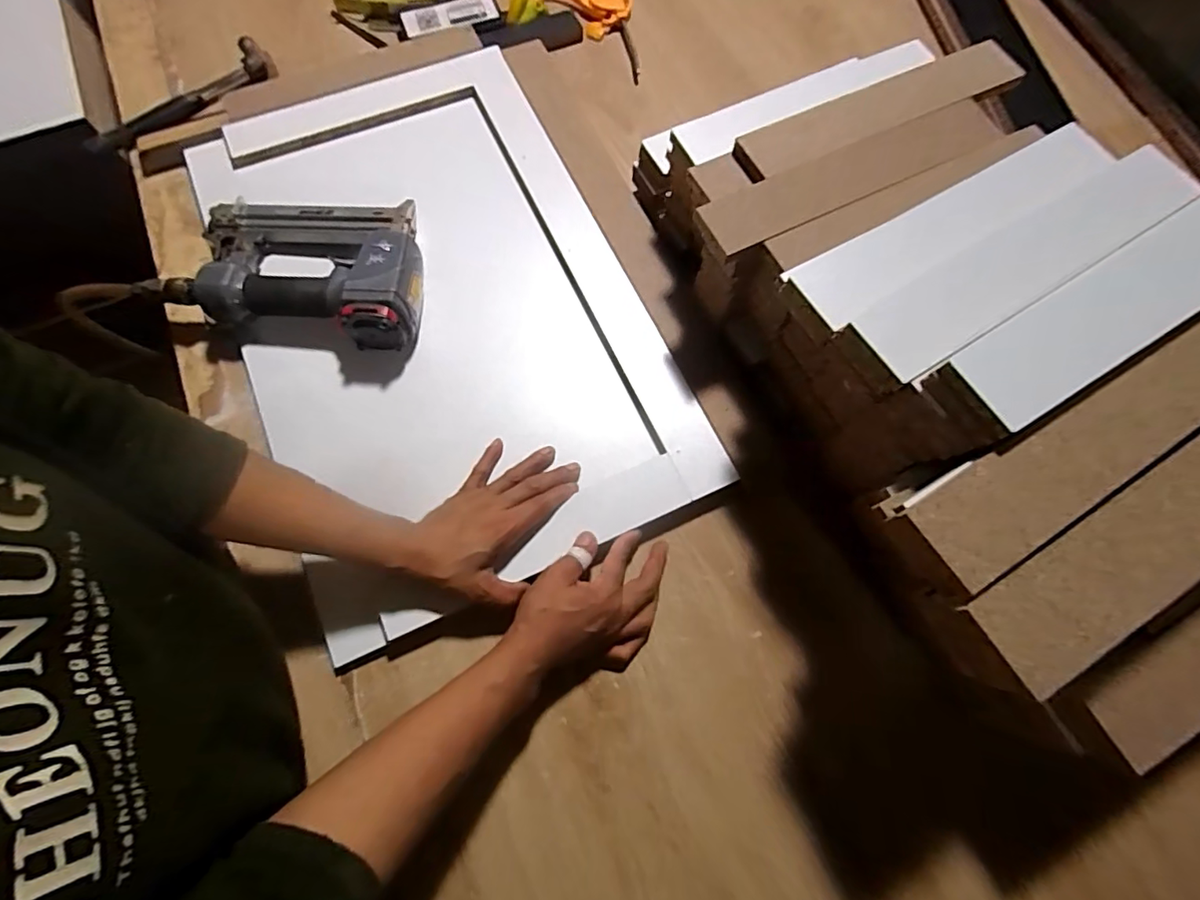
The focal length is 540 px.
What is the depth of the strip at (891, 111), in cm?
47.3
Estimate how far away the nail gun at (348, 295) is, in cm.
53.0
